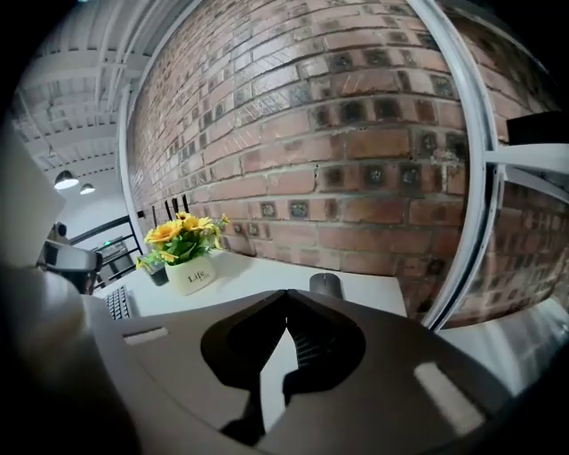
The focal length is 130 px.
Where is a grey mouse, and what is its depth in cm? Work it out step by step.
Position in the image: (323, 283)
Opposite edges: (309, 280), (341, 287)
Span in the image = sqrt((341 - 309)**2 + (287 - 280)**2) = 33 px
Real span ~ 6.2 cm
Distance = focal length * real span / span in the image = 130 * 6.2 / 33 = 24.4 cm
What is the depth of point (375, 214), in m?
0.220
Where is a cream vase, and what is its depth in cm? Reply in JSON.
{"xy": [188, 277], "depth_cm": 25.4}
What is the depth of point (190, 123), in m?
0.358
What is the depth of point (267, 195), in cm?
31.2
